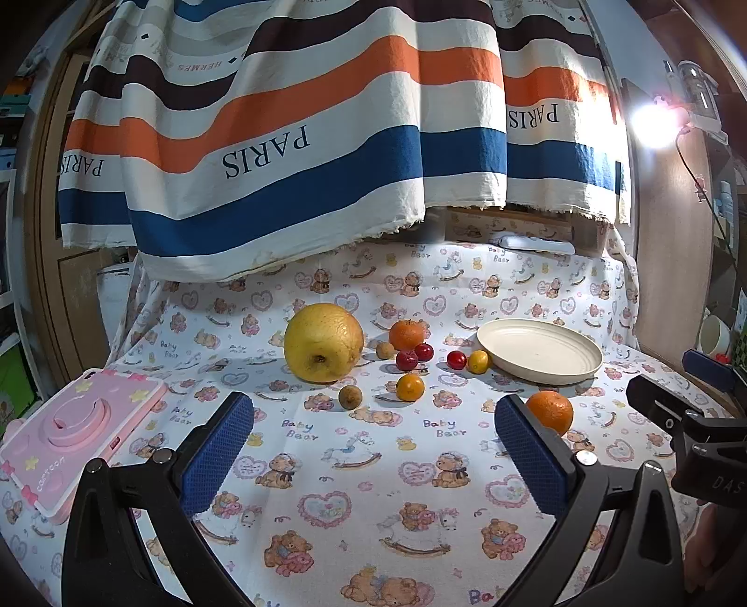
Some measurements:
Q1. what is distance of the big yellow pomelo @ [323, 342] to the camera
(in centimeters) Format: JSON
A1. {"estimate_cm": 28.4}

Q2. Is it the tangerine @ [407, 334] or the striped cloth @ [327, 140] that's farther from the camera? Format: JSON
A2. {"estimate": "tangerine"}

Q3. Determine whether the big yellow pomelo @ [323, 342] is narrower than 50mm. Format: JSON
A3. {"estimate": false}

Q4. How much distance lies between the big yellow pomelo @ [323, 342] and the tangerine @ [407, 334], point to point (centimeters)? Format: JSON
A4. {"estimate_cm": 14.4}

